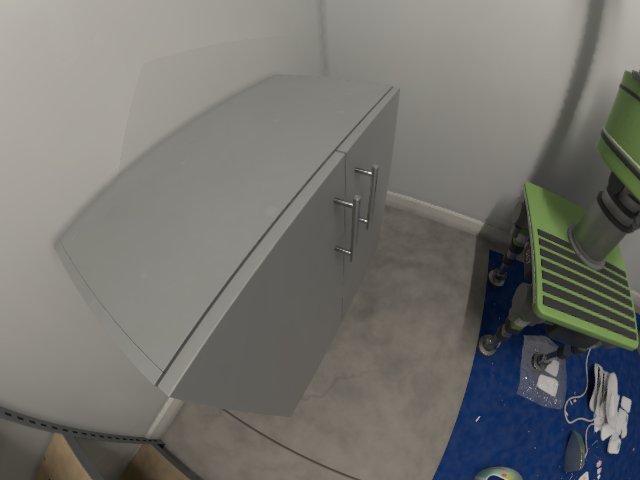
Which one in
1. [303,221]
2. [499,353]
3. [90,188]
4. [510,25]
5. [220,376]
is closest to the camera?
[220,376]

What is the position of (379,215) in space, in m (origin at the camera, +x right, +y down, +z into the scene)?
(0.214, -0.088, 0.920)

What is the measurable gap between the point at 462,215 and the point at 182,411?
160.9 centimetres

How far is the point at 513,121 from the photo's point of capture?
77.6 cm

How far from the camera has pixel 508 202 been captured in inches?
41.02

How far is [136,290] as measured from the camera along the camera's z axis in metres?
0.253

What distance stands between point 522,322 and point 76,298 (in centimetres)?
120.6

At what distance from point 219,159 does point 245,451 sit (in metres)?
0.965

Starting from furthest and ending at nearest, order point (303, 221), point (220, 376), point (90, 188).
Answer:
point (90, 188) → point (303, 221) → point (220, 376)

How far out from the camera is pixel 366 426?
0.763 metres

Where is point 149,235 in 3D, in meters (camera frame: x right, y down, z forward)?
(-0.235, -0.006, 0.308)

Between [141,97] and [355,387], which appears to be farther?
[355,387]

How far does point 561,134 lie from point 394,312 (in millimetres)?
1057

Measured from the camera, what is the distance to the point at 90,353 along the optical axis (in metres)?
0.432

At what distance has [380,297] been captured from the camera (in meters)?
1.096

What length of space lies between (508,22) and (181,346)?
47.53 inches

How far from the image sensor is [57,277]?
33.7 centimetres

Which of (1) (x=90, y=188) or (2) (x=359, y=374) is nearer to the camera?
(1) (x=90, y=188)

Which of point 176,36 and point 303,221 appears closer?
point 303,221

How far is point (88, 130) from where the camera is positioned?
1.068ft

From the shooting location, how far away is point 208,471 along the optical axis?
0.644 m

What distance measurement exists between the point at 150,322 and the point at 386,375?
0.893m

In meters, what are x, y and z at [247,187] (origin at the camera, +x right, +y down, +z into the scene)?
(-0.102, -0.074, 0.353)
